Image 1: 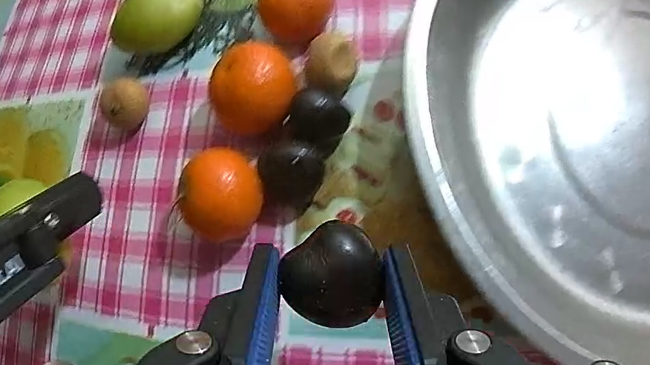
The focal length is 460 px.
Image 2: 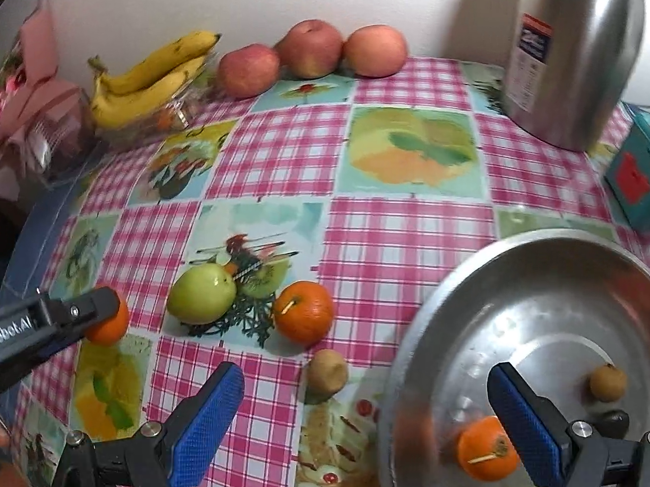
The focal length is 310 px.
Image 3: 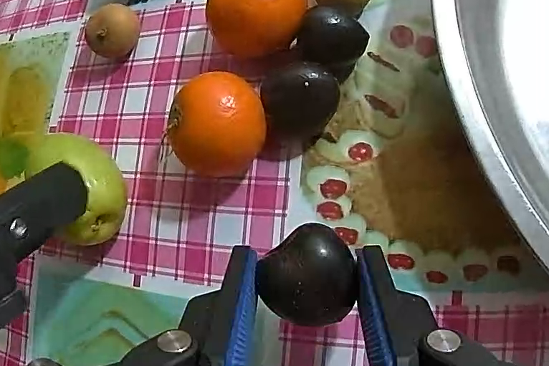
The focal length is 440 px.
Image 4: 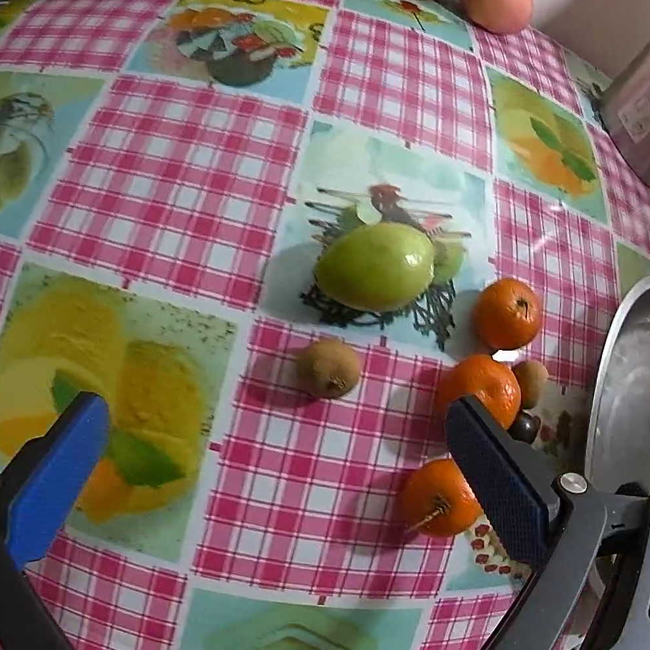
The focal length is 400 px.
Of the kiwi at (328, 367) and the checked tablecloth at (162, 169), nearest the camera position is the kiwi.
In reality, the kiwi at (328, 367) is three centimetres wide.
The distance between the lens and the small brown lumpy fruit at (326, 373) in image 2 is sixteen centimetres.
